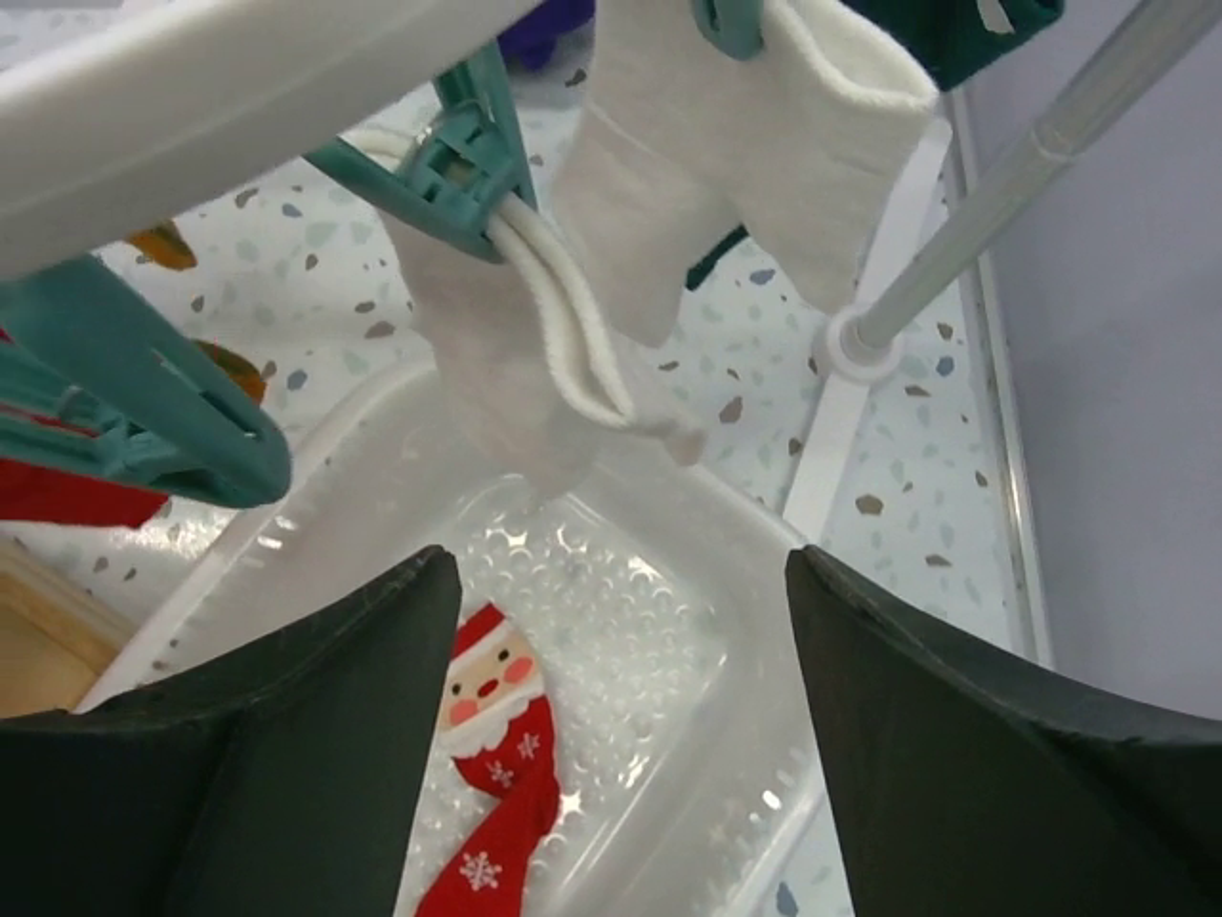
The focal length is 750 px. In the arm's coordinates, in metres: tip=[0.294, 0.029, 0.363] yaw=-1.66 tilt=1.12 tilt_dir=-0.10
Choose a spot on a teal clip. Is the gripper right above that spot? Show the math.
Teal clip: pixel (468, 161)
Spot straight below the gripper: (607, 626)
Gap right in the picture ≈ -0.030 m
Gap up in the picture ≈ 0.072 m
Picture right, in the arm's axes = (cos(yaw), sin(yaw)) = (cos(-1.66), sin(-1.66)) = (-0.089, -0.996)
Picture up, in the arm's axes = (-sin(yaw), cos(yaw)) = (0.996, -0.089)
Move = gap right × picture right + gap up × picture up = -0.030 × (-0.089, -0.996) + 0.072 × (0.996, -0.089) = (0.074, 0.023) m
Goal = tip + move = (0.294, 0.029) + (0.074, 0.023) = (0.368, 0.052) m
Distance to move = √(0.074² + 0.023²) = 0.077 m
Lined up (within 0.02 m)? 0.077 ≥ 0.02, so no
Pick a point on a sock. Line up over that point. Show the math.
Sock: pixel (493, 725)
Spot straight below the gripper: (607, 626)
Gap right in the picture ≈ -0.070 m
Gap up in the picture ≈ -0.060 m
Picture right, in the arm's axes = (cos(yaw), sin(yaw)) = (cos(-1.66), sin(-1.66)) = (-0.089, -0.996)
Picture up, in the arm's axes = (-sin(yaw), cos(yaw)) = (0.996, -0.089)
Move = gap right × picture right + gap up × picture up = -0.070 × (-0.089, -0.996) + (-0.060) × (0.996, -0.089) = (-0.054, 0.075) m
Goal = tip + move = (0.294, 0.029) + (-0.054, 0.075) = (0.240, 0.104) m
Distance to move = √((-0.054)² + 0.075²) = 0.092 m
Lined up before the move (within 0.02 m)? 0.092 ≥ 0.02, so no
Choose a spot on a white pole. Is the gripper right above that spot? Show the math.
White pole: pixel (1159, 29)
Spot straight below the gripper: (607, 626)
Gap right in the picture ≈ 0.166 m
Gap up in the picture ≈ 0.168 m
Picture right, in the arm's axes = (cos(yaw), sin(yaw)) = (cos(-1.66), sin(-1.66)) = (-0.089, -0.996)
Picture up, in the arm's axes = (-sin(yaw), cos(yaw)) = (0.996, -0.089)
Move = gap right × picture right + gap up × picture up = 0.166 × (-0.089, -0.996) + 0.168 × (0.996, -0.089) = (0.153, -0.180) m
Goal = tip + move = (0.294, 0.029) + (0.153, -0.180) = (0.447, -0.151) m
Distance to move = √(0.153² + (-0.180)²) = 0.236 m
Lined up (within 0.02 m)? 0.236 ≥ 0.02, so no
